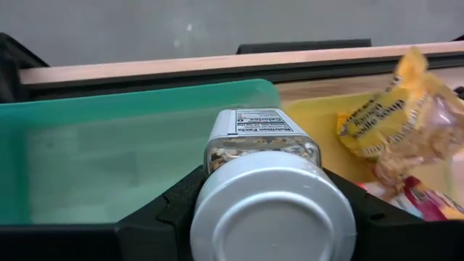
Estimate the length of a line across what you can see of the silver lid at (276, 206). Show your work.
True size ~ 4.0 cm
Endpoints: (196, 206), (349, 206)
Size in the image = 349 - 196 = 153 px
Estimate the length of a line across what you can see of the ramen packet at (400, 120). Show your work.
True size ~ 8.7 cm
Endpoints: (378, 93), (434, 161)
Size in the image = sqrt((434 - 378)**2 + (161 - 93)**2) = 88 px
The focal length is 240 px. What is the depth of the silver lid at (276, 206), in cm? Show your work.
Distance from the camera = focal length * true size / size in the image = 240 * 4.0 / 153 = 6.3 cm
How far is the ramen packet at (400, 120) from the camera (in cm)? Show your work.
Distance from the camera = focal length * true size / size in the image = 240 * 8.7 / 88 = 23.7 cm
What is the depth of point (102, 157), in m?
0.24
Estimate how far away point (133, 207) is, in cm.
24.3
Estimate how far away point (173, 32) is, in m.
0.75
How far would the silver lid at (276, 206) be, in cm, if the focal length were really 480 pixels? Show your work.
Distance from the camera = focal length * true size / size in the image = 480 * 4.0 / 153 = 12.5 cm
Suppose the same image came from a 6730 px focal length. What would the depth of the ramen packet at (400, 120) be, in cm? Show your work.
Distance from the camera = focal length * true size / size in the image = 6730 * 8.7 / 88 = 665.4 cm
